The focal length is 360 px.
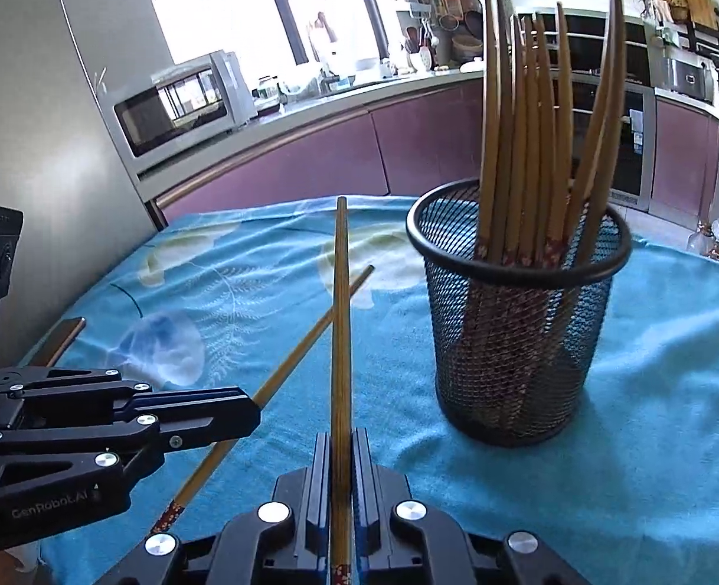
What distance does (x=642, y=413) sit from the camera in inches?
5.49

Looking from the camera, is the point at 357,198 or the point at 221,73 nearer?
the point at 357,198

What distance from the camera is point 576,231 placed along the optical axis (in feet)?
0.448

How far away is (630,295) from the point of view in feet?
0.684

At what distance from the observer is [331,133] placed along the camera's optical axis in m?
0.982

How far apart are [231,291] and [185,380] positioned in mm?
110

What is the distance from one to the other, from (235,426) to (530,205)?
0.524ft

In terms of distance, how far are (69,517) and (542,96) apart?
0.812ft

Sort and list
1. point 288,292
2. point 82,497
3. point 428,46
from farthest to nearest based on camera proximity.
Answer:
1. point 428,46
2. point 288,292
3. point 82,497

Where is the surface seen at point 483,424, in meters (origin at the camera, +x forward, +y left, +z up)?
(0.152, -0.058, -0.059)

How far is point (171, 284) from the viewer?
373 mm

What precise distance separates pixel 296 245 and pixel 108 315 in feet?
0.817

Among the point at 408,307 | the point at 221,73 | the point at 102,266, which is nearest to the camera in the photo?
the point at 408,307

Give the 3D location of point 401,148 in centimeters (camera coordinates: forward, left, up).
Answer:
(123.4, -15.3, 52.3)

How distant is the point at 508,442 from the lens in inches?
5.85

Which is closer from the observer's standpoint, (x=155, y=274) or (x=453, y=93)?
(x=155, y=274)

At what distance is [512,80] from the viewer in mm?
150

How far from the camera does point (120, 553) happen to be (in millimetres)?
131

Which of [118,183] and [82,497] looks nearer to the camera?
[82,497]

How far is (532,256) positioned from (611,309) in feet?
0.369

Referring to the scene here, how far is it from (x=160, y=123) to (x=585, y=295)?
1.003m

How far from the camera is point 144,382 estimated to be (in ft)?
0.800

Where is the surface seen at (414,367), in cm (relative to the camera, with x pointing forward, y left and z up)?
(20.5, -3.2, -4.3)
